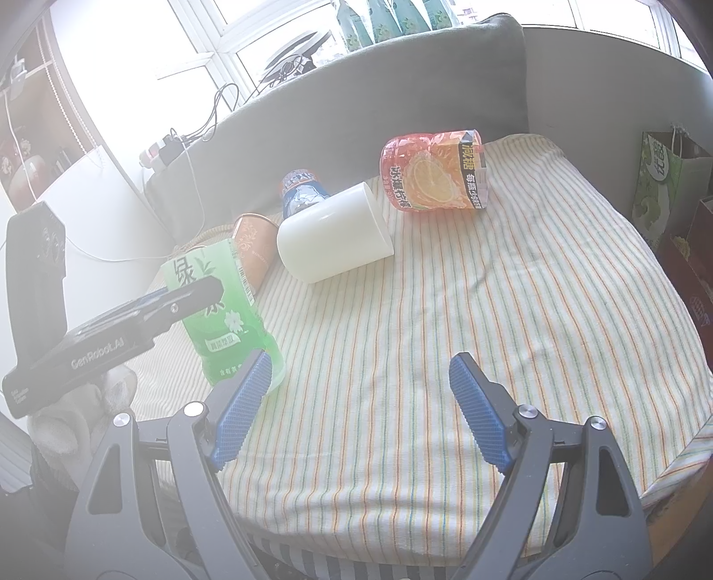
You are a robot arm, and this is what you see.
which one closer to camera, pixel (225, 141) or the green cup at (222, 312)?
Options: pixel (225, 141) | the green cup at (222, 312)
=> the green cup at (222, 312)
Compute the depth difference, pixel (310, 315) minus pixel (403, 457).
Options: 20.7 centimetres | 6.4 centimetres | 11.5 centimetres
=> 11.5 centimetres
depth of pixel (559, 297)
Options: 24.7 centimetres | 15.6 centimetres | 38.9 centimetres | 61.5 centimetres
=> 15.6 centimetres
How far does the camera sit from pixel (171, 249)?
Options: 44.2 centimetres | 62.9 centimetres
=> 62.9 centimetres
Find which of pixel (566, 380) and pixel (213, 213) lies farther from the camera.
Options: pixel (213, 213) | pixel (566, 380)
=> pixel (213, 213)
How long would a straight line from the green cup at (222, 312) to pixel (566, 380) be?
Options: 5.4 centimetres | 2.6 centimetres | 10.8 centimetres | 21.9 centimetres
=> 21.9 centimetres
